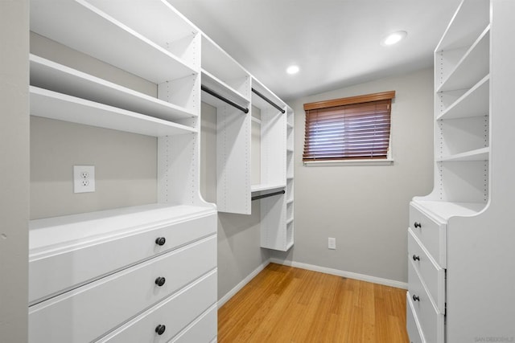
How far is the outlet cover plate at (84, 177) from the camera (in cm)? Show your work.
Opposite edges: (84, 165), (84, 192)
Actual size ≈ 13.2 cm
Size in the image = 192 - 165 = 27 px
Focal length ≈ 210 px
Distance from the camera = focal length × actual size / size in the image = 210 × 13.2 / 27 = 102.7 cm
